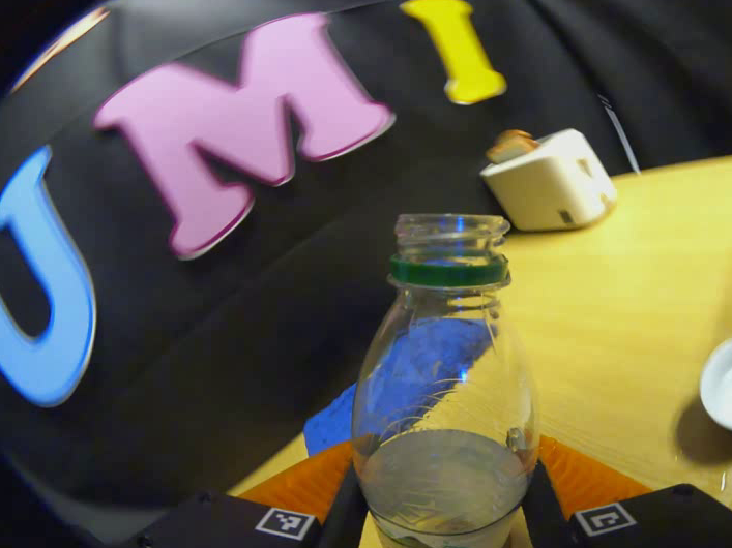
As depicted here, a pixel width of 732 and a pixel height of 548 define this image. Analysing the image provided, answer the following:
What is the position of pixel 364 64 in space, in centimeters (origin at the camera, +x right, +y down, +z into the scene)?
(-2.4, -32.4, 37.6)

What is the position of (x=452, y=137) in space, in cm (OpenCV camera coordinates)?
(11.9, -23.8, 45.8)

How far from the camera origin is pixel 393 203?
1.399 feet

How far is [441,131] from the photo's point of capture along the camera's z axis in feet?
1.47

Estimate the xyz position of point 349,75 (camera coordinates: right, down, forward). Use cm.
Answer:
(-4.1, -29.3, 37.0)

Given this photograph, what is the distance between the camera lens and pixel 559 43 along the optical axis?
369 millimetres

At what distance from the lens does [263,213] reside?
0.35m

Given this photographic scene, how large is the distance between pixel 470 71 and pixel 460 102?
0.08m

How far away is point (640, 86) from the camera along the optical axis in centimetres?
34.8

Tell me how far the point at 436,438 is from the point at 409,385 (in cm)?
1.8

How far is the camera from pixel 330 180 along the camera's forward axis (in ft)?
1.26

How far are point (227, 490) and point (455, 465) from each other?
0.46m

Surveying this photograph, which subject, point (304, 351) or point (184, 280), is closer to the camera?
point (184, 280)

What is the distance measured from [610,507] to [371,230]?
39.4 cm

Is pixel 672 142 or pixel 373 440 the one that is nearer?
pixel 373 440

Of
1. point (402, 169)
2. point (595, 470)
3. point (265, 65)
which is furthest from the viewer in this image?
point (402, 169)

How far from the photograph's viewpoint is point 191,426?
327mm

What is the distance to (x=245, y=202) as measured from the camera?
343 mm

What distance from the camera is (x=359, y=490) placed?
89mm

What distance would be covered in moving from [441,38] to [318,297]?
1.669 feet

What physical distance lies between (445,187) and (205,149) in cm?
33.0

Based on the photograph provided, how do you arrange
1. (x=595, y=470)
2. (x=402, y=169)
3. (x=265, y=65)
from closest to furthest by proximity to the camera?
(x=595, y=470)
(x=265, y=65)
(x=402, y=169)
